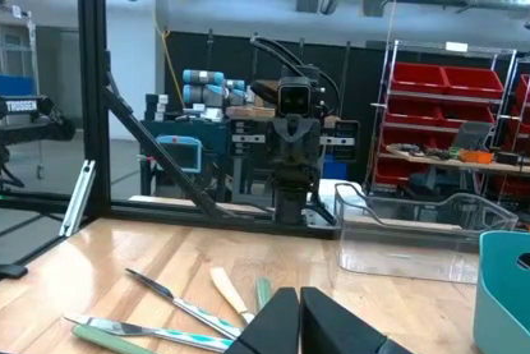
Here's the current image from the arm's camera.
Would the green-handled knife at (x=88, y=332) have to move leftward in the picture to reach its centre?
No
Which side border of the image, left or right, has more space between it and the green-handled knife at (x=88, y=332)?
Right
